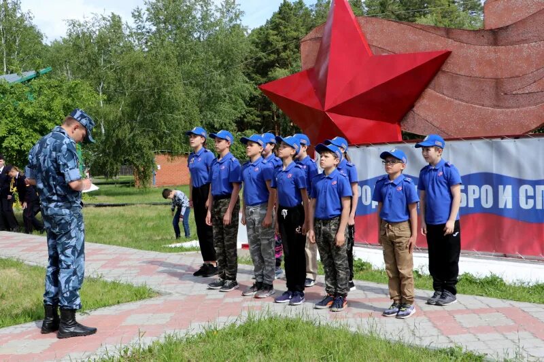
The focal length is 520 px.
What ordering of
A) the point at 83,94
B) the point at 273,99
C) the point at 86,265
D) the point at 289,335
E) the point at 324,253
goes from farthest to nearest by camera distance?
the point at 83,94 > the point at 273,99 > the point at 86,265 > the point at 324,253 > the point at 289,335

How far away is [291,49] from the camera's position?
44281 mm

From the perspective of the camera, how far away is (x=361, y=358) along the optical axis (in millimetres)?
3887

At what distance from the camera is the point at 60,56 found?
34281mm

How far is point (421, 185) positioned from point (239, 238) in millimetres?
6231

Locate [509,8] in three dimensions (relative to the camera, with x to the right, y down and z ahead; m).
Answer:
(3.83, -2.78, 8.45)

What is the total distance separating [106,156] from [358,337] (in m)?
28.8

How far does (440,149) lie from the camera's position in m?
5.59

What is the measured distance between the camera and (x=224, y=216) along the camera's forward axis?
650 centimetres

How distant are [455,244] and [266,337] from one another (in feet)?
7.98

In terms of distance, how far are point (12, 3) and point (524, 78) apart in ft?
127

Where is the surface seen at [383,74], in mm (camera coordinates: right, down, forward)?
(1965, -1876, 9219)

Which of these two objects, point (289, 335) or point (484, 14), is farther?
point (484, 14)

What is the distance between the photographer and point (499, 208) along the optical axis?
7.16 m

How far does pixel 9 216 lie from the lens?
44.0 ft

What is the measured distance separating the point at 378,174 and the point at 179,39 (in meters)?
32.0

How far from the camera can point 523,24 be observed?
8305 millimetres

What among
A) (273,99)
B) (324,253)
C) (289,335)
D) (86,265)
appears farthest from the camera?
(273,99)

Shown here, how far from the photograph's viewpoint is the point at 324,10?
50.0 m

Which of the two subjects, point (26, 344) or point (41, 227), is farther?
point (41, 227)

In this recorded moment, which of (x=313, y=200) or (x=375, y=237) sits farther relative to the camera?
(x=375, y=237)

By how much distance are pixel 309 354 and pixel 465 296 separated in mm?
2655

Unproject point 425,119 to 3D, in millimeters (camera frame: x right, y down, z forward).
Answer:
(2667, -1076, 9125)
